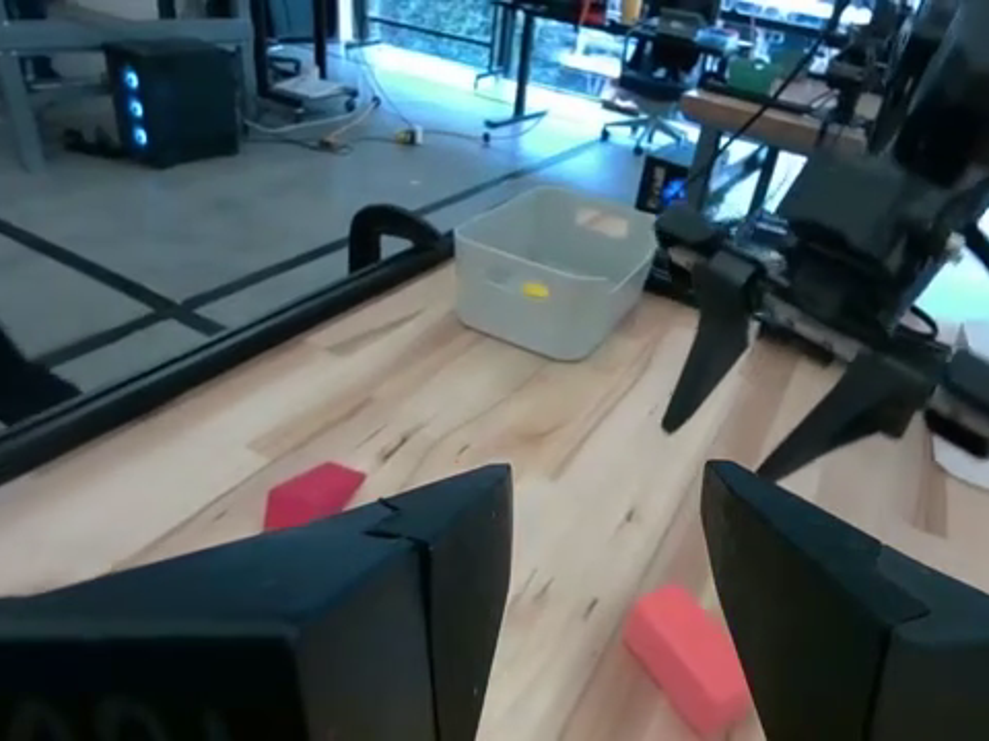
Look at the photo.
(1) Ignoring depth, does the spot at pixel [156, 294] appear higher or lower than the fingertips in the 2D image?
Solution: Higher.
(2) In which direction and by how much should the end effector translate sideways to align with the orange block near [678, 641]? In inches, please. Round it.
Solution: 2 inches to the right.
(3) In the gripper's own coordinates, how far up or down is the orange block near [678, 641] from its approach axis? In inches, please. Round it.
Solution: 7 inches down.
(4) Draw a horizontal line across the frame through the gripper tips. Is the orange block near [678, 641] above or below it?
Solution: Below.
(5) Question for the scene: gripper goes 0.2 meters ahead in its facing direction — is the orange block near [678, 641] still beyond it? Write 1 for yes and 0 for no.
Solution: 0
